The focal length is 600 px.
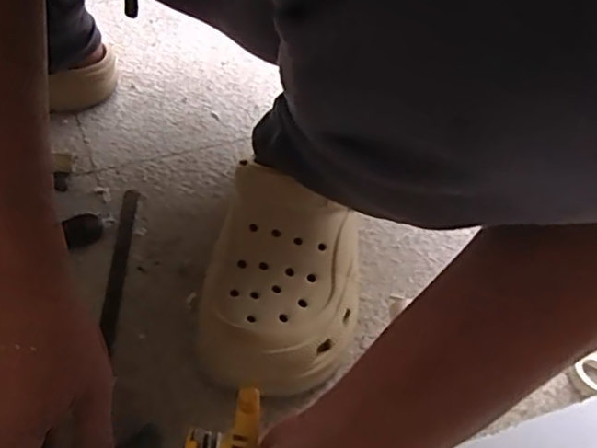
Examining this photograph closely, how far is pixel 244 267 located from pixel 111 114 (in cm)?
27.1

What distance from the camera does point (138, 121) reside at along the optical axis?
23.92 inches

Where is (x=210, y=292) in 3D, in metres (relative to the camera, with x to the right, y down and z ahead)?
(-0.068, 0.050, 0.436)

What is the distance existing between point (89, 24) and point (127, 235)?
22.7 centimetres

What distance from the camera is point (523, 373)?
292 millimetres

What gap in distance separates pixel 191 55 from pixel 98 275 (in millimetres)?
327

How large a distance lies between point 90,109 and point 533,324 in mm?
477

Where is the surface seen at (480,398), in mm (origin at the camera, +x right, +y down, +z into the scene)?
(74, 75, 285)

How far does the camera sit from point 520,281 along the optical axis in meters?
0.314

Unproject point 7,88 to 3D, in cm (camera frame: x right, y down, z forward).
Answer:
(-16.5, -7.7, 31.1)

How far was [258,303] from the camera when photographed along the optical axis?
0.434 metres

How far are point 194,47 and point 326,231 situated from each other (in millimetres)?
346

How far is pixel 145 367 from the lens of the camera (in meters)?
0.443

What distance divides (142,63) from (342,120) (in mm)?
503

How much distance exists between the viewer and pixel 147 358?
0.448 m

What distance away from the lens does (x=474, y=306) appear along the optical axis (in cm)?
30.5

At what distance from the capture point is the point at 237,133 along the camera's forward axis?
0.622 metres

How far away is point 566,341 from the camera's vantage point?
29.9 centimetres
